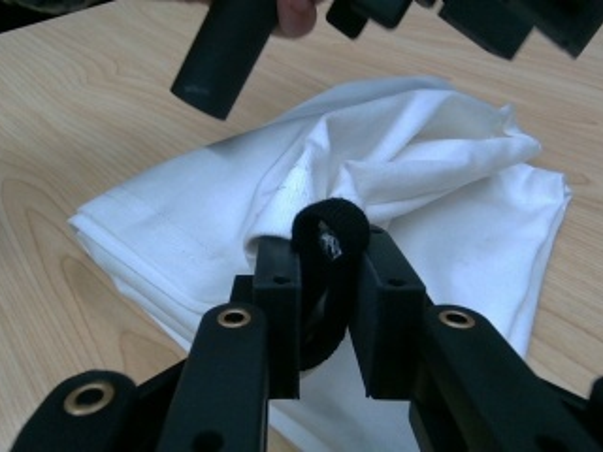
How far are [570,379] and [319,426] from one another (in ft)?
0.30

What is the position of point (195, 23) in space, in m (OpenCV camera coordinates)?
(-0.111, -0.211, 0.419)

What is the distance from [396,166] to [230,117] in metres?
0.18

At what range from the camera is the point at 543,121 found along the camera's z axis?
0.27 m

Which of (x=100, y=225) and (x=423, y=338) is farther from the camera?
(x=100, y=225)

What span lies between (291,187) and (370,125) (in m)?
0.05

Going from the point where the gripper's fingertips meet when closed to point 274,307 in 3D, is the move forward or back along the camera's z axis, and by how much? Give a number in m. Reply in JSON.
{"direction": "back", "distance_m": 0.039}

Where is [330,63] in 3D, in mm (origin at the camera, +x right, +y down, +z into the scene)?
(24, -135, 339)

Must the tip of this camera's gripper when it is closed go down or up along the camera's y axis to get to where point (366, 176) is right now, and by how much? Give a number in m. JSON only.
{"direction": "up", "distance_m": 0.022}

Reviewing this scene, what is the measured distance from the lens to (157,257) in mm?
161

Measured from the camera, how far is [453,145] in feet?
0.50

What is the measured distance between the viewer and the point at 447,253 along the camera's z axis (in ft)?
0.58

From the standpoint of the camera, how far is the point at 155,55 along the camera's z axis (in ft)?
1.20

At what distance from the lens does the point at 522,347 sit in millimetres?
152

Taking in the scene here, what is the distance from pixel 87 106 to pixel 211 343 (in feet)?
0.98

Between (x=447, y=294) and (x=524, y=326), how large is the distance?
0.03 meters

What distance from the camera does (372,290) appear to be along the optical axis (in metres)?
0.08

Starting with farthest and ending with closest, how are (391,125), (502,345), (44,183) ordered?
(44,183)
(391,125)
(502,345)

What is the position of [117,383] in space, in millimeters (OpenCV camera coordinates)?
(-26, 22, 56)

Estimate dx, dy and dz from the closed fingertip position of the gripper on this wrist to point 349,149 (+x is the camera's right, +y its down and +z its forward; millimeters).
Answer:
(12, -31, 23)

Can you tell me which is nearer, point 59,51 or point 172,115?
point 172,115

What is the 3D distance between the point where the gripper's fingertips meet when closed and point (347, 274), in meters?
0.03

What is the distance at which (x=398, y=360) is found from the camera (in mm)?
77

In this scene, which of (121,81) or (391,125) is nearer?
(391,125)

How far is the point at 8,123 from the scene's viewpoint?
28.5 cm

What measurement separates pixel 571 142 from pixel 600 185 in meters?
0.04

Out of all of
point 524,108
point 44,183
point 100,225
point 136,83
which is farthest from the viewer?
point 136,83
